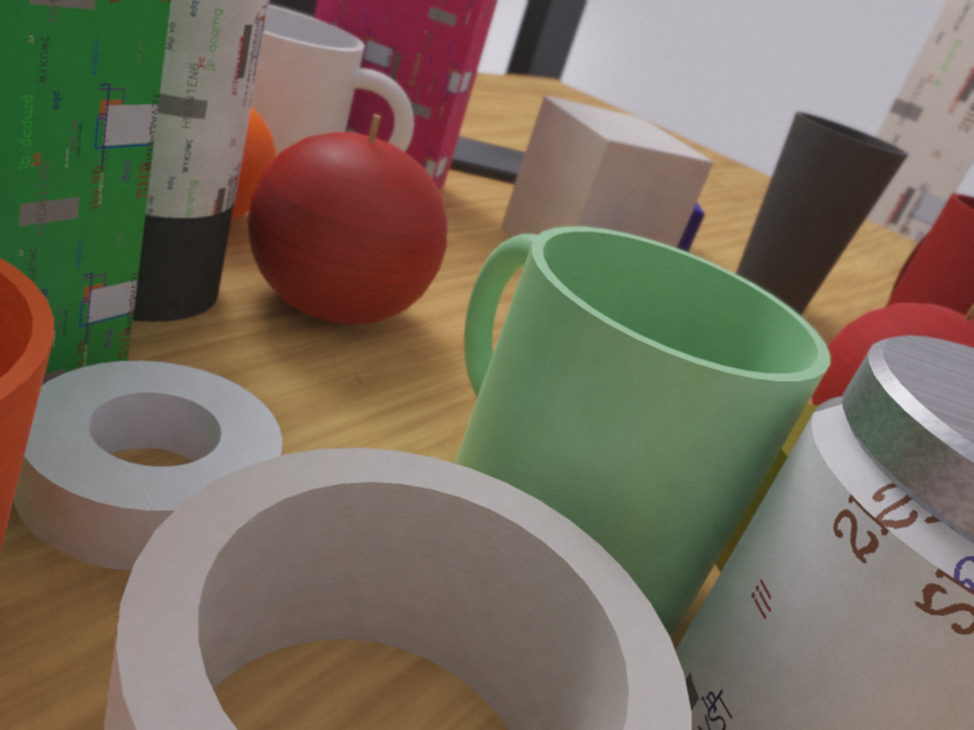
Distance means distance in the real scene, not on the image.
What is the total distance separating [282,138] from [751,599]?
33.4cm

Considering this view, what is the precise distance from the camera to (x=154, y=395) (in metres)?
0.229

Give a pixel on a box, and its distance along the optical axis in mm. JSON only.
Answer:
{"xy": [604, 175], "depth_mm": 419}

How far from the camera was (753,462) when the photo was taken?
0.648ft

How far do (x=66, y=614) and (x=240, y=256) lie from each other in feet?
0.670

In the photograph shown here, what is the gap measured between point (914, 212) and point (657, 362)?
151.2 centimetres

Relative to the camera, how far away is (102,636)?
0.181 metres

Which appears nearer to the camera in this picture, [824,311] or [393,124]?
[393,124]

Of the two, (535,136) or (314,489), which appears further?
(535,136)

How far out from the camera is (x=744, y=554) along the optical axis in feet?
0.622

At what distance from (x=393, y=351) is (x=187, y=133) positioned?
0.359 feet

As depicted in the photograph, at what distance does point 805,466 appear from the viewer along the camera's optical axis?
17.4 cm

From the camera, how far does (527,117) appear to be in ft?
2.640

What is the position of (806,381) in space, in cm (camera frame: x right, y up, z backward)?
(7.2, -0.4, -18.9)

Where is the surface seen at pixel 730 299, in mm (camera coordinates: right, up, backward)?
(71, 19, -243)

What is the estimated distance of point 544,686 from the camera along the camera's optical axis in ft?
0.593

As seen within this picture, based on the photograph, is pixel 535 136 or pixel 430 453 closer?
pixel 430 453

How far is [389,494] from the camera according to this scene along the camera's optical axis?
18.0cm
